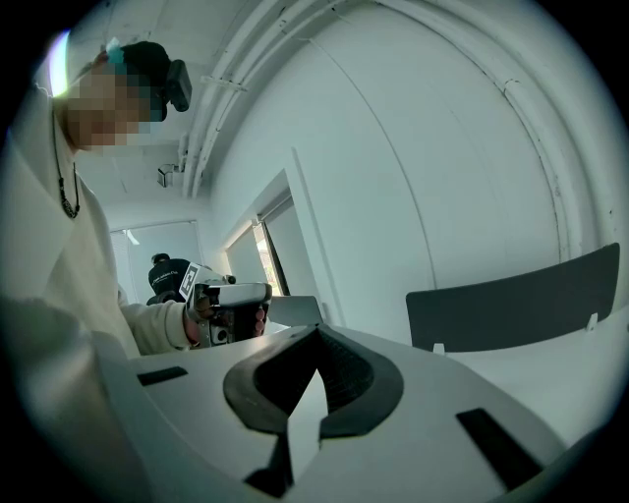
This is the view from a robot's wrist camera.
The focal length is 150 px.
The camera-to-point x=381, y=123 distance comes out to 48 cm.
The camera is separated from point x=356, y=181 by 60 cm.
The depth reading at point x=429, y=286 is 46 cm.
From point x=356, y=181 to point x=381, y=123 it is 28 cm.
